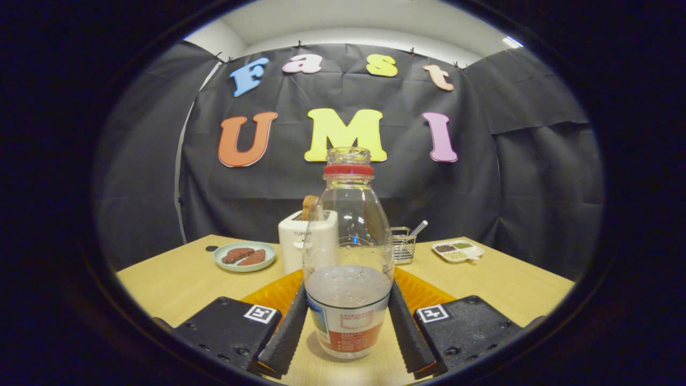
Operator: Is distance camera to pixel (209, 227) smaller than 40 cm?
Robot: no
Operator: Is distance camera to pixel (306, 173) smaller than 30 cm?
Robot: no
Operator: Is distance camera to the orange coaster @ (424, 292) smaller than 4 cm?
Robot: no
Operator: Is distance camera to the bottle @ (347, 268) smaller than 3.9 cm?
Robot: no
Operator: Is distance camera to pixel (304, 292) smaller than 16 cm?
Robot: yes
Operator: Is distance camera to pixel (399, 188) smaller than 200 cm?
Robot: yes
